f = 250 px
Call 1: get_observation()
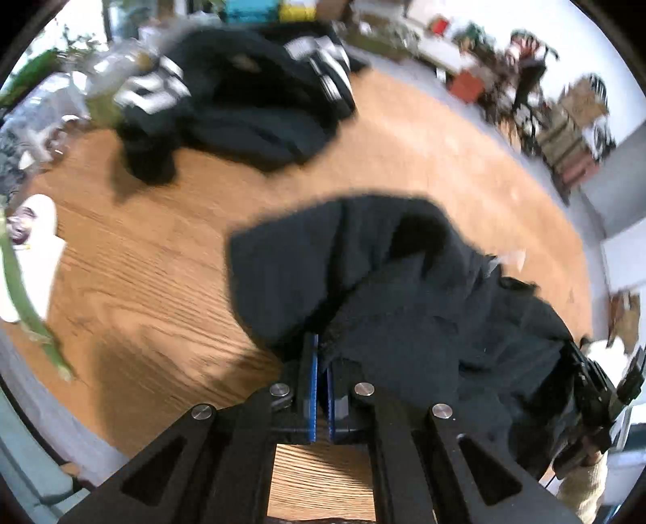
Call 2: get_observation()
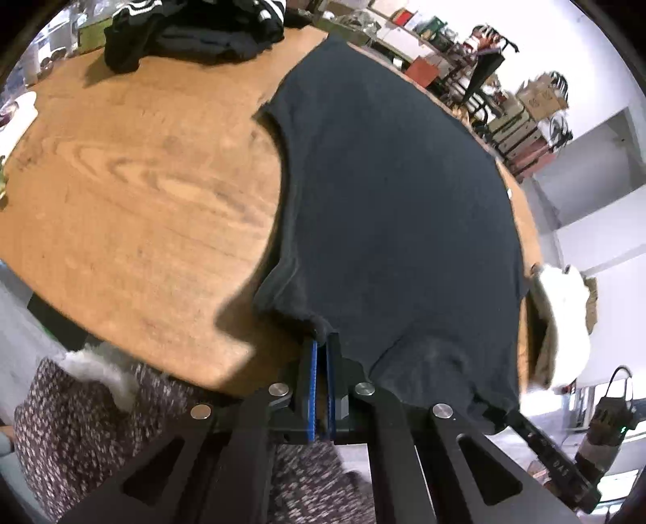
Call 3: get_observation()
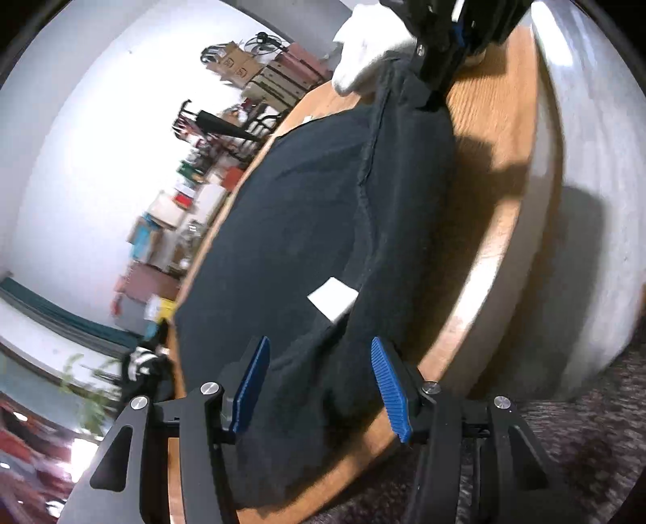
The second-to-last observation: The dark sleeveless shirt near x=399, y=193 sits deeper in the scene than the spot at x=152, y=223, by 6.0 cm.
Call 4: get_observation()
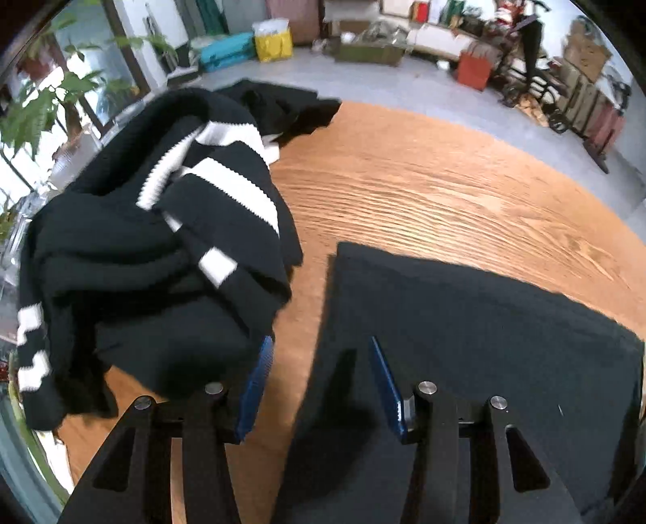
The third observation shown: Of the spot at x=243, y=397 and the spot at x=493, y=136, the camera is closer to the spot at x=243, y=397.
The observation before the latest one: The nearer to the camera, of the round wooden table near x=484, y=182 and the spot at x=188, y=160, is the round wooden table near x=484, y=182.
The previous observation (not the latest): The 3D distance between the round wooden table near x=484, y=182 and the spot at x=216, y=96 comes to 285.1 cm.
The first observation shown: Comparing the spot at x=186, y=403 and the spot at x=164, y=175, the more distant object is the spot at x=164, y=175.
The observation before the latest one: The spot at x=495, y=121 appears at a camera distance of 13.9 cm.
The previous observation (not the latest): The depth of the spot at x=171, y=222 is 201.4 cm.
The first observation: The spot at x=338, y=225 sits 18.2 cm from the camera.
